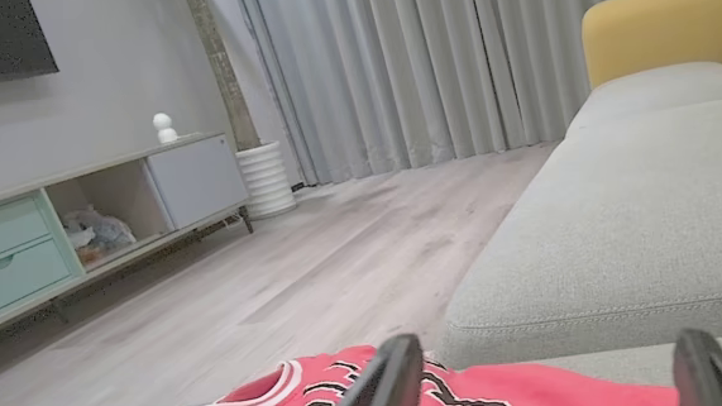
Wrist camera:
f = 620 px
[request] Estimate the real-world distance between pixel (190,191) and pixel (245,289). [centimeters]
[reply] roughly 78.8 centimeters
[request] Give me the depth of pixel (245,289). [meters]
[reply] roughly 2.270 meters
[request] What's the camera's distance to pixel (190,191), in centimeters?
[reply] roughly 291.8 centimeters
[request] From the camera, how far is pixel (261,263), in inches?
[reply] roughly 101.6 inches
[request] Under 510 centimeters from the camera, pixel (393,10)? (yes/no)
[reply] yes
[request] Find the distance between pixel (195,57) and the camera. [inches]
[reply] roughly 143.8 inches
